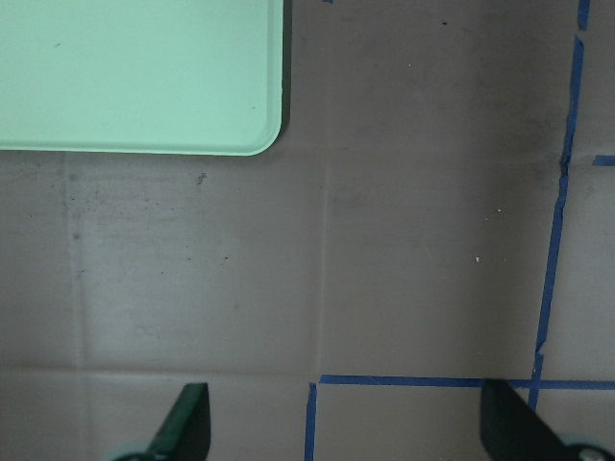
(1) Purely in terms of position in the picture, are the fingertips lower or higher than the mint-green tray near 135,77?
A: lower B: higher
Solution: A: lower
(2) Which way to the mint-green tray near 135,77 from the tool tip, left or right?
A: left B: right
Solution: A: left
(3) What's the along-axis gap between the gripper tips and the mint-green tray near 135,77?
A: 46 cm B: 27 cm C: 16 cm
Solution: B: 27 cm
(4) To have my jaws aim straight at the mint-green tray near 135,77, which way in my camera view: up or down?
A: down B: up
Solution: B: up
